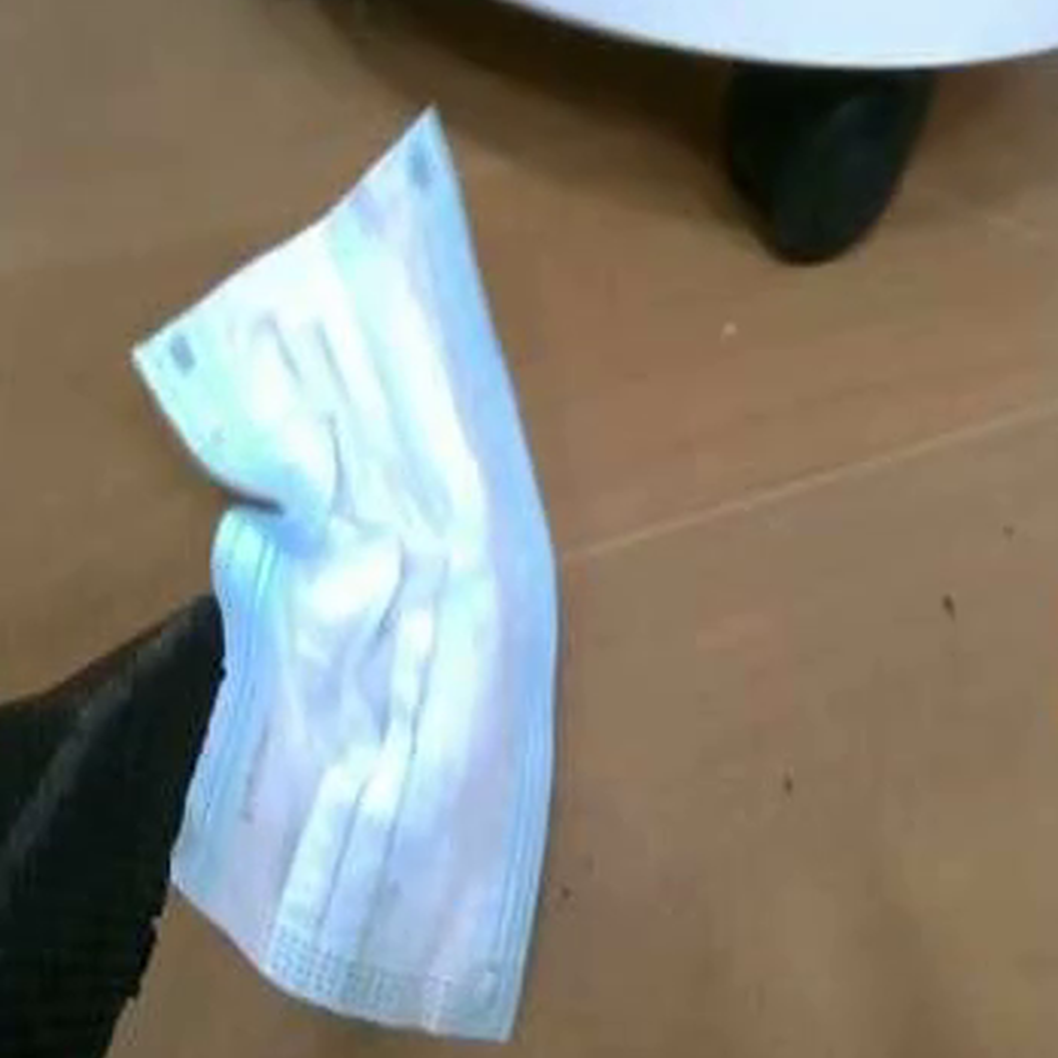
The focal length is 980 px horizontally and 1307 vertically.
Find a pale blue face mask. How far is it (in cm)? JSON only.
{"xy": [372, 782], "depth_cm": 22.9}
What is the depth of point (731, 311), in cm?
32.6
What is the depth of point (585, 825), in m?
0.23
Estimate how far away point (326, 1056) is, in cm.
20.6
